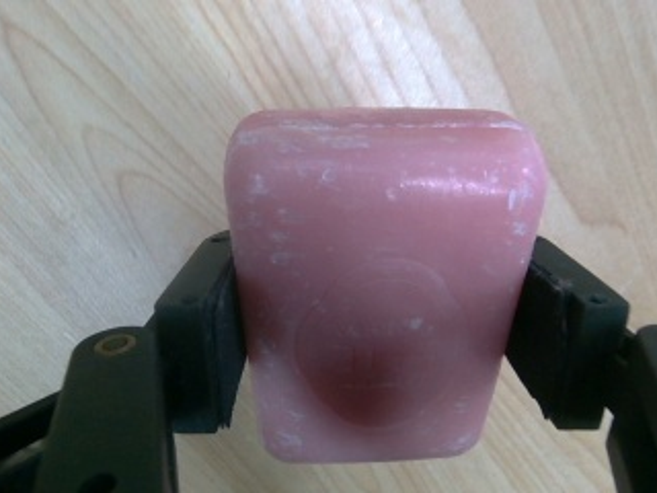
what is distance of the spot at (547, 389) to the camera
It's about 0.074 m away.

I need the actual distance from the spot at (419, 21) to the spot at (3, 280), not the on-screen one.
Roughly 0.147 m in a straight line.

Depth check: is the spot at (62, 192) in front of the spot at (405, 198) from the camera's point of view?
Nope

